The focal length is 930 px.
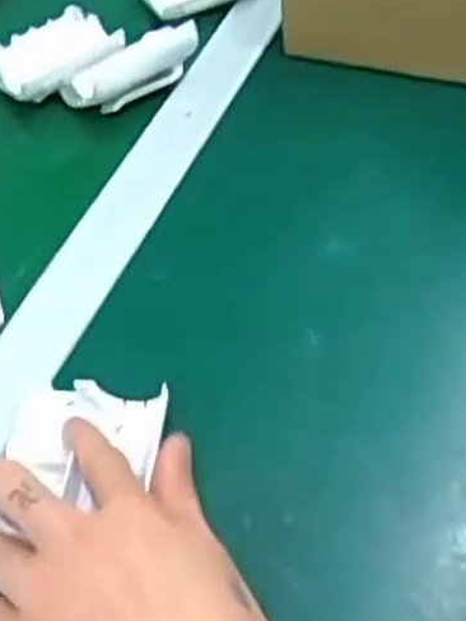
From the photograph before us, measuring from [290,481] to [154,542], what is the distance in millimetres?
98

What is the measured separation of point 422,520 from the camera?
405 mm

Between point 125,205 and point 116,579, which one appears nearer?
point 116,579

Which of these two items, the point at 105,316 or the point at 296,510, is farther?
the point at 105,316

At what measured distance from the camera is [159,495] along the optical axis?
366mm

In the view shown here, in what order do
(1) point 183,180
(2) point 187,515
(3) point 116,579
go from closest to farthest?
(3) point 116,579
(2) point 187,515
(1) point 183,180

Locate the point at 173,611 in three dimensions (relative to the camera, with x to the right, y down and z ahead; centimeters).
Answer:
(-2.0, 10.2, 31.3)

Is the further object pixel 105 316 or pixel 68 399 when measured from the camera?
pixel 105 316

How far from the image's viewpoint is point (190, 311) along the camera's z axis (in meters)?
0.491

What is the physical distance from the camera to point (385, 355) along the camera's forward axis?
466 mm

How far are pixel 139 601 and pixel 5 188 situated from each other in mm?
354

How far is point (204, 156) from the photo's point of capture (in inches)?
22.29

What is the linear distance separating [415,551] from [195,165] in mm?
270

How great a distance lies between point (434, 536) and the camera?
0.402 m

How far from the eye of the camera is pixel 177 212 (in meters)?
0.536

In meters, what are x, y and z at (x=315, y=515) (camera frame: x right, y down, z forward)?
(0.036, 0.090, 0.405)

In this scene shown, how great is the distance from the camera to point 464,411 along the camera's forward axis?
1.443 feet

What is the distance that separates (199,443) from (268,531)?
0.183 feet

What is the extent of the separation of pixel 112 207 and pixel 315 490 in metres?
0.227

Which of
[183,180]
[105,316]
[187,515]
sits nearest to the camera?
[187,515]

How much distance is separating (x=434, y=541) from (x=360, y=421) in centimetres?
6.8

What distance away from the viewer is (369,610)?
38.3cm

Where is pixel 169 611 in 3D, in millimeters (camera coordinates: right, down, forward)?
(-21, 102, 313)
